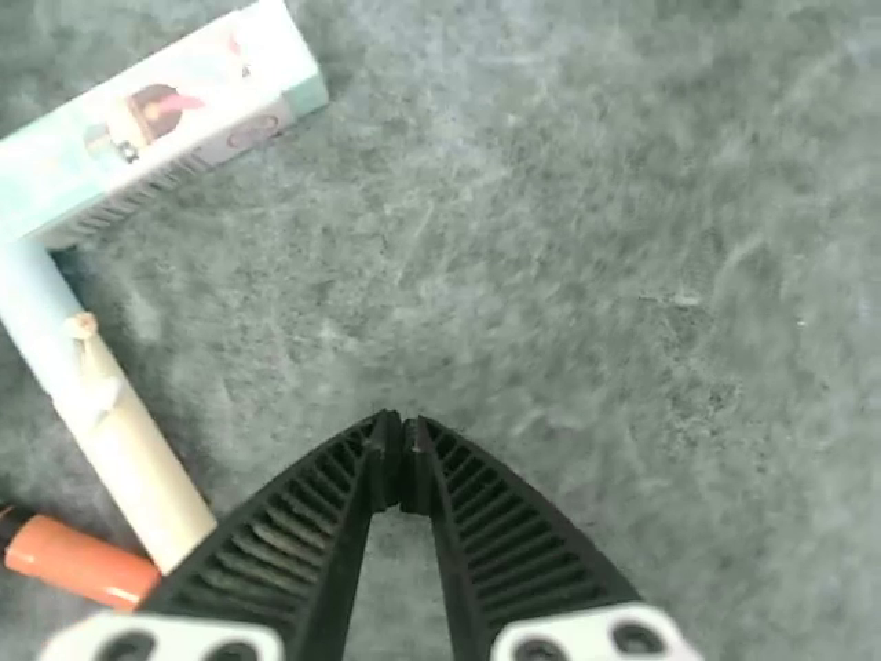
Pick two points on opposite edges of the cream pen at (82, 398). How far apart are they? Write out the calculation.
True size ≈ 1.3 cm
Endpoints: (58, 413), (123, 373)
Apparent size = √((123 - 58)² + (413 - 373)²) = 76 px
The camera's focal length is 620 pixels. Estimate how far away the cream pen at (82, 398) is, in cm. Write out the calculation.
Depth = focal length · true size / apparent size = 620 · 1.3 / 76 = 10.6 cm
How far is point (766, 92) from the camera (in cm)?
11.8
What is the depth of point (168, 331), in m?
0.12
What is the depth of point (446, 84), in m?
0.12
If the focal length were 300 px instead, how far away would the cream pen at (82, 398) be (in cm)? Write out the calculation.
Depth = focal length · true size / apparent size = 300 · 1.3 / 76 = 5.1 cm
